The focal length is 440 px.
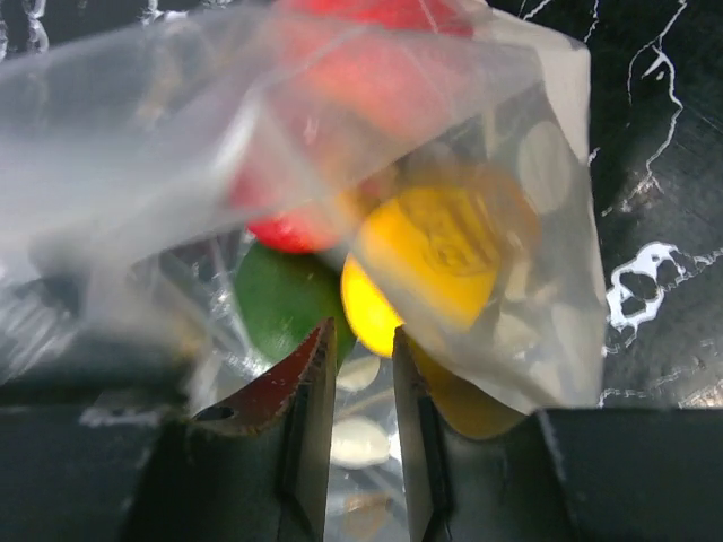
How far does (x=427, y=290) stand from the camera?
0.639ft

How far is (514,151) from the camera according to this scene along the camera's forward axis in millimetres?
200

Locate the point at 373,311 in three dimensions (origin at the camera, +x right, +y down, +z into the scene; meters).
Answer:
(0.003, 0.015, 0.195)

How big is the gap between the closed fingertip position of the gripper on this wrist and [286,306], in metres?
0.079

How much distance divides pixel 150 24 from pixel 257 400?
293mm

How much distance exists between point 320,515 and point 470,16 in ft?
0.654

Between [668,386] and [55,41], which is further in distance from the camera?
[55,41]

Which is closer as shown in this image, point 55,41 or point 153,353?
point 153,353

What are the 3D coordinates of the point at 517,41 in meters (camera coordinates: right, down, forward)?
(0.066, -0.101, 0.189)

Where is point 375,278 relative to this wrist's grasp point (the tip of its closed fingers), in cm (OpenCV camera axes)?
(0.6, -1.8, 5.0)

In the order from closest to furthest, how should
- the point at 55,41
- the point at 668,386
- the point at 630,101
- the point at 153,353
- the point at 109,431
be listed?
1. the point at 109,431
2. the point at 153,353
3. the point at 630,101
4. the point at 668,386
5. the point at 55,41

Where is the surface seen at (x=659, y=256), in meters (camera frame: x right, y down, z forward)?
(0.128, -0.008, 0.191)

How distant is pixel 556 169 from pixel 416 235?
6.9cm

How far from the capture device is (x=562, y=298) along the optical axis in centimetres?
21.2

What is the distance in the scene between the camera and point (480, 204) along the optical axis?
20.6 cm

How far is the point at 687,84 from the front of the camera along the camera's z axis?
170mm

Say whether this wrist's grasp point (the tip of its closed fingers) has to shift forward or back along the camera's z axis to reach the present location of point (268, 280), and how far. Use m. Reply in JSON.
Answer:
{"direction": "forward", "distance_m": 0.075}

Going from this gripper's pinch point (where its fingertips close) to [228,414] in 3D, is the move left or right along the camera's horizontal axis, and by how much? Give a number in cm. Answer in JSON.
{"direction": "left", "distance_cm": 2.2}

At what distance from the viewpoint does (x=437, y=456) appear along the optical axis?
0.188ft

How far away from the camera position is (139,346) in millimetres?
70

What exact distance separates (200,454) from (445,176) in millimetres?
187

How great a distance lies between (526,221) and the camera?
20.5 cm

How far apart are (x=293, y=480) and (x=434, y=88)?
0.585 ft

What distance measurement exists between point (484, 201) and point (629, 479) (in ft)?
0.610

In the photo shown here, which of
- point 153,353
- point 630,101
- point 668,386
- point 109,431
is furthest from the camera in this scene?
point 668,386

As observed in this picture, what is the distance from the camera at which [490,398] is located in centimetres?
8.5
